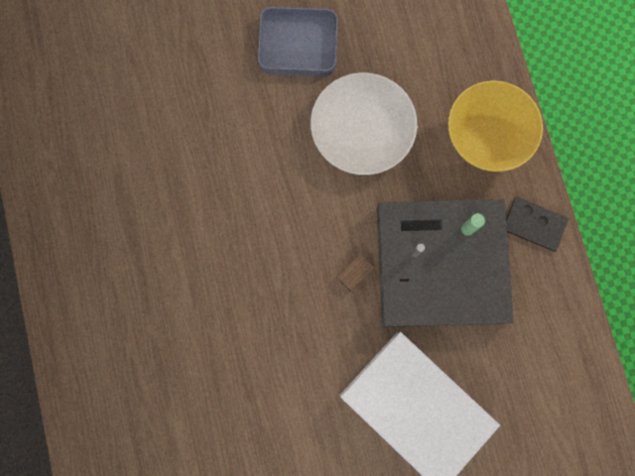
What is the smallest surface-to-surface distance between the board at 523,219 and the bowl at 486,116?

Around 5.5 centimeters

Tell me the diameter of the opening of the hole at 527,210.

Around 1.7 centimeters

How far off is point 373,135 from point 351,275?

Around 23.3 centimeters

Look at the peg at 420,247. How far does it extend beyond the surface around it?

Around 6.1 centimeters

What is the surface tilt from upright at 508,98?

Around 23°

